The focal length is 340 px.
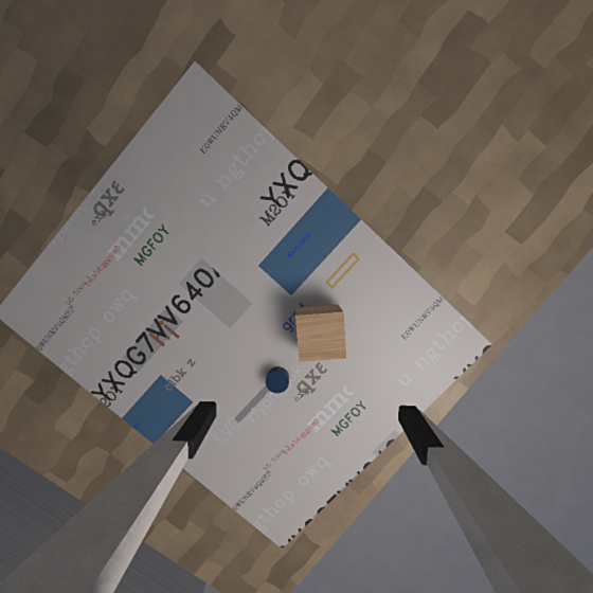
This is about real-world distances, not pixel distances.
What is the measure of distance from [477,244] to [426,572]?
4.676 feet

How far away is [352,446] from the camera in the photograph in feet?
1.241

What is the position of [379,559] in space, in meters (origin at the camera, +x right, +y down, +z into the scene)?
(0.304, 0.962, 1.241)

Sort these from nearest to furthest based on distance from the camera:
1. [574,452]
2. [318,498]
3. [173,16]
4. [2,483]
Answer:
[173,16], [318,498], [2,483], [574,452]

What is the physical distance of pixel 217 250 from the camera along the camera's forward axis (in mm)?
350

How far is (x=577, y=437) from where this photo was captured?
116.9 cm

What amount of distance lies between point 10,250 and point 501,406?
1347 mm

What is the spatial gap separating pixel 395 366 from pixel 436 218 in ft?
0.526

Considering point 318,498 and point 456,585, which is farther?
point 456,585

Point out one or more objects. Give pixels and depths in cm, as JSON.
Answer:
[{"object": "cap", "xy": [277, 380], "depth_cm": 35.4}, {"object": "block", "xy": [320, 333], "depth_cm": 31.5}]

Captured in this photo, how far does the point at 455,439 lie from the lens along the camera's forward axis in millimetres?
1174

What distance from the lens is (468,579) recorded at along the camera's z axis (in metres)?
1.249

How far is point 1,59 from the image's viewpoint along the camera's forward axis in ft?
1.074

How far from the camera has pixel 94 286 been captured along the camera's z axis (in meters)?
0.356

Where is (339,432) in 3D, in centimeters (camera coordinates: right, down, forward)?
(4.8, 15.1, 37.6)

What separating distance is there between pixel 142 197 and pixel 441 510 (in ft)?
4.589

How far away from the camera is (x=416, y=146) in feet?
1.099

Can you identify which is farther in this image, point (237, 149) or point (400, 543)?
point (400, 543)
